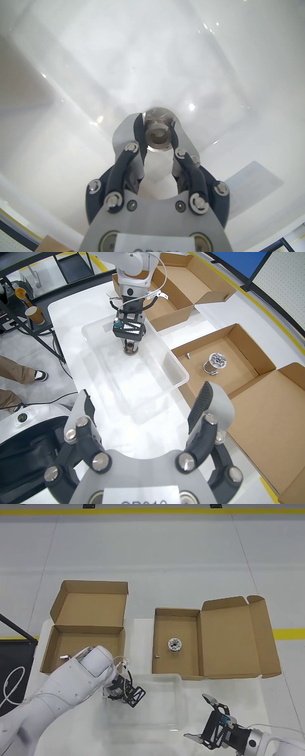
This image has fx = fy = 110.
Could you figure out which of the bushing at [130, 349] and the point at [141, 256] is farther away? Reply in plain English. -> The bushing at [130, 349] is more distant.
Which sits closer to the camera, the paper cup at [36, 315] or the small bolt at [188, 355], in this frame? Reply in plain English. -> The small bolt sits closer.
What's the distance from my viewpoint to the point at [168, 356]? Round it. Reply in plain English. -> Estimated at 34 centimetres.
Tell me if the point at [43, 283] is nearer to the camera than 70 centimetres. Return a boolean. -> False
